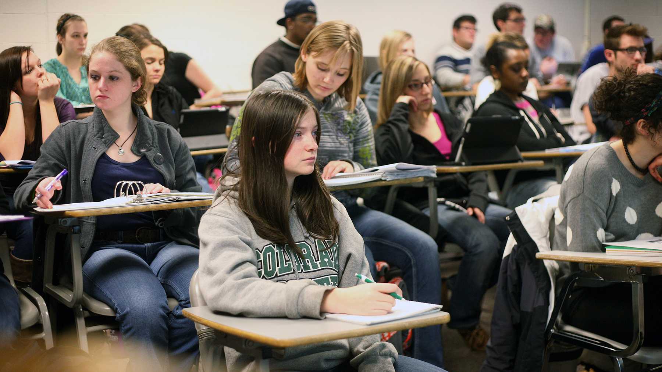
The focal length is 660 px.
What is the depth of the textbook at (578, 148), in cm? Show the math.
Opposite edges: (544, 150), (605, 142)
True size: about 31.0 cm
Apparent size = sqrt((605 - 544)^2 + (150 - 142)^2) = 62 px
Distance from the camera = focal length * true size / apparent size = 660 * 31.0 / 62 = 330.0 cm
